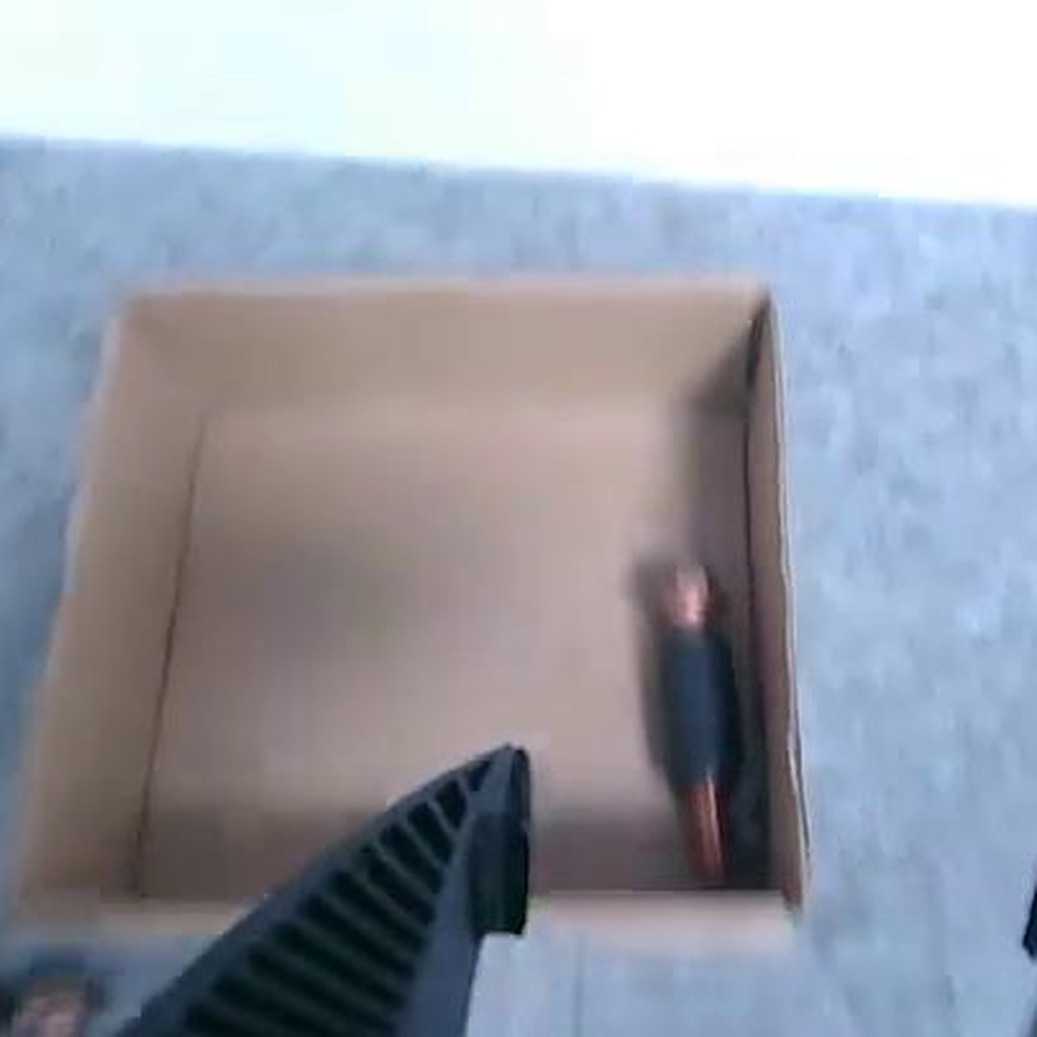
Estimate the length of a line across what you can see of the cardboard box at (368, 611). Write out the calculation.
Real span: about 16.1 cm
Edges: (57, 611), (787, 611)
Span in pixels = 787 - 57 = 730 px
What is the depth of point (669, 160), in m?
0.345
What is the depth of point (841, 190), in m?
0.339
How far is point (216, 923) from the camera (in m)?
0.236
